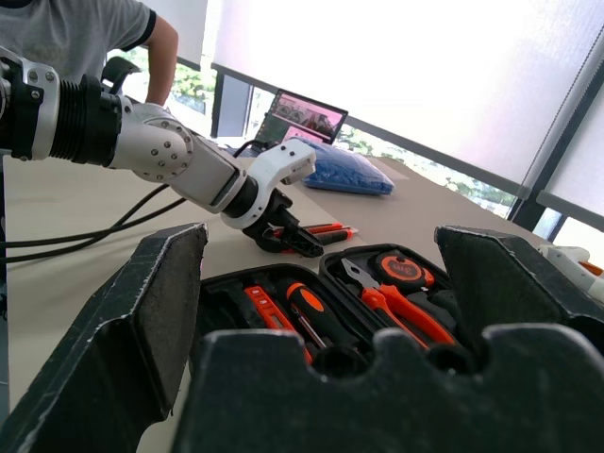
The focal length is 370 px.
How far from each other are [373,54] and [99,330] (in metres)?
1.04

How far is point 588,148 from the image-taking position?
2.361 feet

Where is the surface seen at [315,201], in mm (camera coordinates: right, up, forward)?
(31, 39, 620)

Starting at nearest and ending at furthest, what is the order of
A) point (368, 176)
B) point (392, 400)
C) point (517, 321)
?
point (392, 400)
point (517, 321)
point (368, 176)

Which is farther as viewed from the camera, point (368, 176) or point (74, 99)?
point (368, 176)

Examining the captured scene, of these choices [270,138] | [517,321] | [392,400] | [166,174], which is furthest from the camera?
[270,138]

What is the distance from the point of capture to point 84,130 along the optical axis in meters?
0.25

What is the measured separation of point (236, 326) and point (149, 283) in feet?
0.82

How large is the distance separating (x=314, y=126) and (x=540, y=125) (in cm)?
53.9

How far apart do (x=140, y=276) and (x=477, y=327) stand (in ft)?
0.23

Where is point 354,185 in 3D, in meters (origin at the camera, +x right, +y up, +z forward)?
(0.102, 0.071, 0.662)

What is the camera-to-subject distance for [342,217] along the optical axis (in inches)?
22.92

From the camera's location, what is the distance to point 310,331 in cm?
30.1

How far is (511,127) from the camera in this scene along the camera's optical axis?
79.0 centimetres

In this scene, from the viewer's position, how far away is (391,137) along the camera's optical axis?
3.092 feet

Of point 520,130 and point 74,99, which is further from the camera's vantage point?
point 520,130

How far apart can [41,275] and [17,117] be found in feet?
0.50

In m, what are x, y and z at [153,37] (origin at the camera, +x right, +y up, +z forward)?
(-0.355, 0.466, 0.916)

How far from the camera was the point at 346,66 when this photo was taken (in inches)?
39.94

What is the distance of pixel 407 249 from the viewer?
45.3 centimetres

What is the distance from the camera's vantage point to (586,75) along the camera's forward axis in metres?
0.70

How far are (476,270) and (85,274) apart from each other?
344mm

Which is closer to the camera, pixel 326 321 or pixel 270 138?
pixel 326 321
